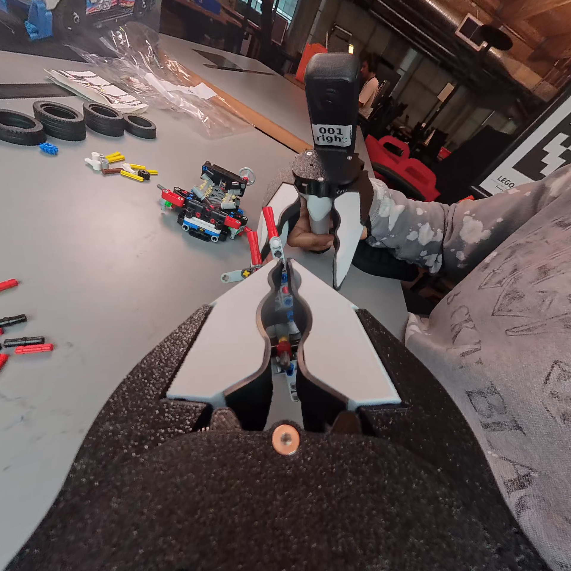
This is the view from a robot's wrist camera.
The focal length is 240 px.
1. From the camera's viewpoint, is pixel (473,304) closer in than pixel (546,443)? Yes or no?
No
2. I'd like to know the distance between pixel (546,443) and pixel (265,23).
3.792 metres
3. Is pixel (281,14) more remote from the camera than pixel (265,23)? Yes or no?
Yes
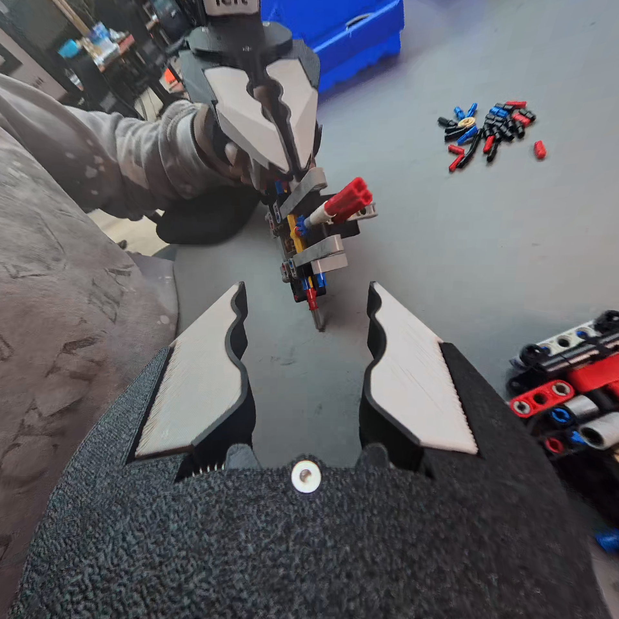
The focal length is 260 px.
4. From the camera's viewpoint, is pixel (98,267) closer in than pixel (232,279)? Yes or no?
Yes
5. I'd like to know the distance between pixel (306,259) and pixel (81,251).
0.197 metres
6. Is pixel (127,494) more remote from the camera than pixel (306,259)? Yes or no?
No
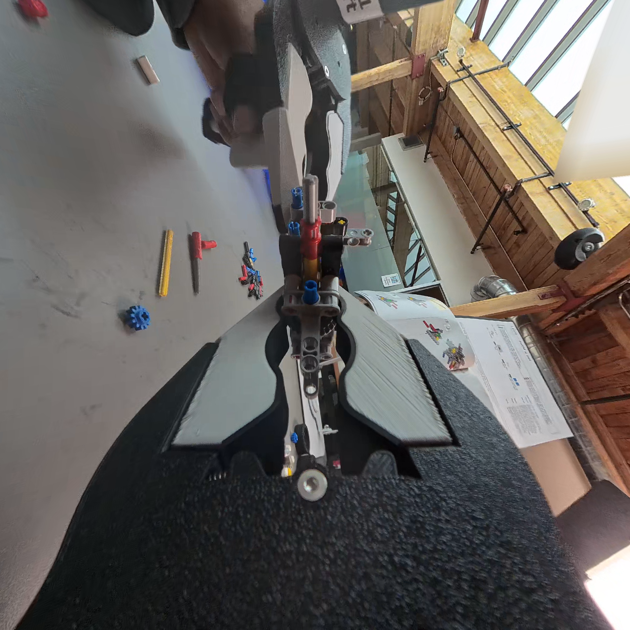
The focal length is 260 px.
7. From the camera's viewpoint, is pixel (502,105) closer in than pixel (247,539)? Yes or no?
No
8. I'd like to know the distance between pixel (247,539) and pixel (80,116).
0.207 metres
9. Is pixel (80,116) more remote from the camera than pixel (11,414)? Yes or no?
Yes
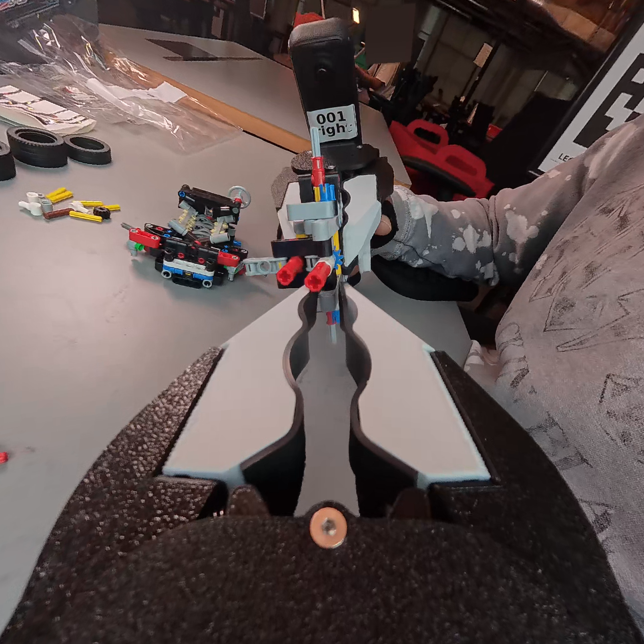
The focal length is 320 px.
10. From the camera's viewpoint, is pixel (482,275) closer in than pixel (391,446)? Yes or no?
No
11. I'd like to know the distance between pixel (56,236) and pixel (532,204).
0.478 metres
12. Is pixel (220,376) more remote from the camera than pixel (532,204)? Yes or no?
No
